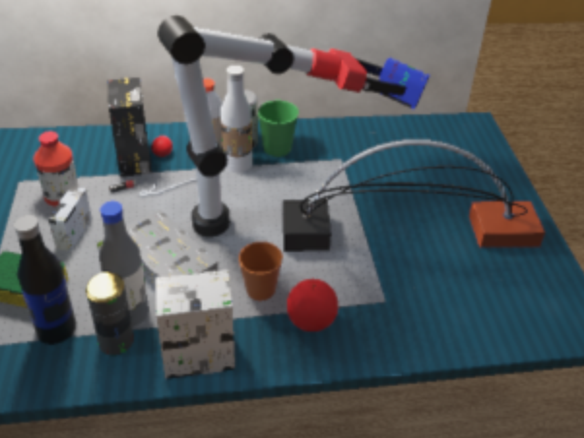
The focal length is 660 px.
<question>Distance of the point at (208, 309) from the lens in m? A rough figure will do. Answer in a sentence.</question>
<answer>The point at (208, 309) appears at a camera distance of 0.9 meters.</answer>
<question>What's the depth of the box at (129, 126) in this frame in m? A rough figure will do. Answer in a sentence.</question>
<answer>From the viewpoint of this photo, the box at (129, 126) is 1.3 meters away.</answer>
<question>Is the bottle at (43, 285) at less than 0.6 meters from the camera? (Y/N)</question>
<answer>N</answer>
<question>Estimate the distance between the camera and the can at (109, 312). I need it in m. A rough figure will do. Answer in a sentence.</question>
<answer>The range from the camera to the can at (109, 312) is 1.0 meters.</answer>
